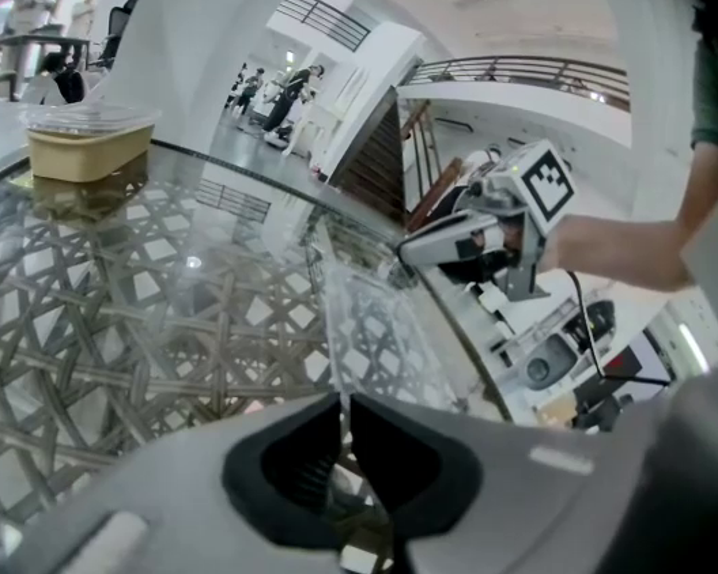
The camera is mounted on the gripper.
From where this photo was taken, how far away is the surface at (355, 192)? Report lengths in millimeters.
around 2512 mm

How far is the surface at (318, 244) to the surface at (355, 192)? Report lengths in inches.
around 99.2 in

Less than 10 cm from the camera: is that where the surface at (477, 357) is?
no

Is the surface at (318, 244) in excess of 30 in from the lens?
no

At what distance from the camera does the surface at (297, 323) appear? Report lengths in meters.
around 0.157 m

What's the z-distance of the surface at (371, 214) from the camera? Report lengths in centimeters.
around 247.9 cm

